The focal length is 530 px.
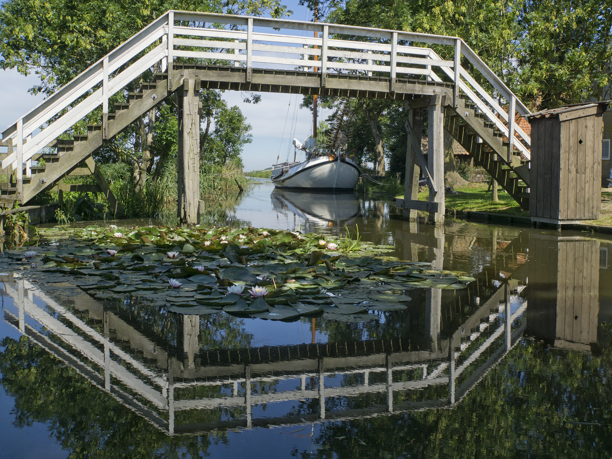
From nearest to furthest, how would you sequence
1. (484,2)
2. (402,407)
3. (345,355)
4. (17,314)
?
(402,407)
(345,355)
(17,314)
(484,2)

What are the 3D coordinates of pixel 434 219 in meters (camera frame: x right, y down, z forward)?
(3.09, -0.23, 12.74)

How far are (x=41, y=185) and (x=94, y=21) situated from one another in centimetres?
916

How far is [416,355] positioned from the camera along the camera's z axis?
357cm

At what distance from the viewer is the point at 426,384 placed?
3055 millimetres

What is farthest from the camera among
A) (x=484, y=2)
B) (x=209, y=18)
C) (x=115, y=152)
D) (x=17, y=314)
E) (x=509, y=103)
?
(x=115, y=152)

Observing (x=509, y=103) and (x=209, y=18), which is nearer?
(x=209, y=18)

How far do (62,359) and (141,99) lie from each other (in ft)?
26.2

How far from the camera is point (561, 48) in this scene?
15.0 metres

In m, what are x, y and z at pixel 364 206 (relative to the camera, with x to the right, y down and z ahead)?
(2.33, -0.91, 20.94)

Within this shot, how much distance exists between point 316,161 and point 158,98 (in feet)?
77.1

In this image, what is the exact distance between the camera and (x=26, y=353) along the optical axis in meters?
3.54

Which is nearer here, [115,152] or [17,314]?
[17,314]

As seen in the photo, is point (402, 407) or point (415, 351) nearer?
point (402, 407)

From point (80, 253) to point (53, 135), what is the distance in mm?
4223

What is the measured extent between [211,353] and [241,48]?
8549 millimetres

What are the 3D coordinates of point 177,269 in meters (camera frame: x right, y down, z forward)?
(-1.41, 0.44, 5.86)

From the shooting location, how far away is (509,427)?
2538 millimetres

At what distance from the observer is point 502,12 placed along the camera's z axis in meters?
15.6

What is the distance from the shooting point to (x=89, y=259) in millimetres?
6650

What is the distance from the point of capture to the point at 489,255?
316 inches

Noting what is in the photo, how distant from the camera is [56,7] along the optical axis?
1732 centimetres

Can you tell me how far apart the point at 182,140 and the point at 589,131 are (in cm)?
855
